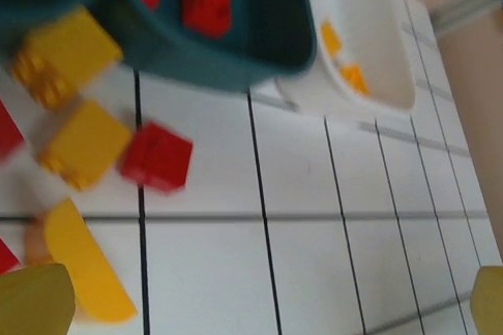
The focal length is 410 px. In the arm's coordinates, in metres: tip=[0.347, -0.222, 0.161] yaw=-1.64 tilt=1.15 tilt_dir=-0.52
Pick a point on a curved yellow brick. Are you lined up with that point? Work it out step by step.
Curved yellow brick: at (104, 299)
Spot straight below the gripper: (44, 321)
Gap right in the image ≈ 0.012 m
Gap up in the image ≈ 0.008 m
Image right, in the arm's axes = (cos(yaw), sin(yaw)) = (cos(-1.64), sin(-1.64)) = (-0.069, -0.998)
Image up, in the arm's axes = (-sin(yaw), cos(yaw)) = (0.998, -0.069)
Move = gap right · image right + gap up · image up = 0.012 · (-0.069, -0.998) + 0.008 · (0.998, -0.069) = (0.007, -0.013) m
New position = tip + move = (0.347, -0.222) + (0.007, -0.013) = (0.354, -0.235) m
Distance to move = √(0.007² + (-0.013)²) = 0.015 m
Lined up (within 0.02 m)? 0.015 < 0.02, so yes
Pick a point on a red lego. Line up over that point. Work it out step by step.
Red lego: at (156, 162)
Spot straight below the gripper: (44, 321)
Gap right in the image ≈ 0.031 m
Gap up in the image ≈ 0.083 m
Image right, in the arm's axes = (cos(yaw), sin(yaw)) = (cos(-1.64), sin(-1.64)) = (-0.069, -0.998)
Image up, in the arm's axes = (-sin(yaw), cos(yaw)) = (0.998, -0.069)
Move = gap right · image right + gap up · image up = 0.031 · (-0.069, -0.998) + 0.083 · (0.998, -0.069) = (0.081, -0.037) m
New position = tip + move = (0.347, -0.222) + (0.081, -0.037) = (0.428, -0.259) m
Distance to move = √(0.081² + (-0.037)²) = 0.089 m
Lined up to begin with (within 0.02 m)? 0.089 ≥ 0.02, so no
